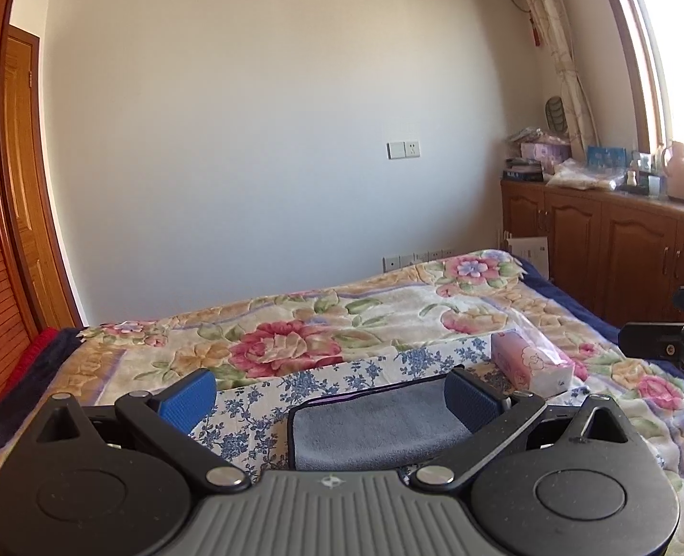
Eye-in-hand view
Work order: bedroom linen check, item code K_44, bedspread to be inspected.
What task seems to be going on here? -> Handling or folding a grey cloth
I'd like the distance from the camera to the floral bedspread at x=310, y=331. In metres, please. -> 0.89
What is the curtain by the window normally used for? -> It is normally used to block light and give privacy.
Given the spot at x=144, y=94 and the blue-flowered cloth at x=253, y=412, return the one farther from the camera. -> spot at x=144, y=94
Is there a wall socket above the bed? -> Yes, there is a socket on the wall above the bed.
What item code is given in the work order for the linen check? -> The item code given is K_44.
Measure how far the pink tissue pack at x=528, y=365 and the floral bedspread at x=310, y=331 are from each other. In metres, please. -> 0.54
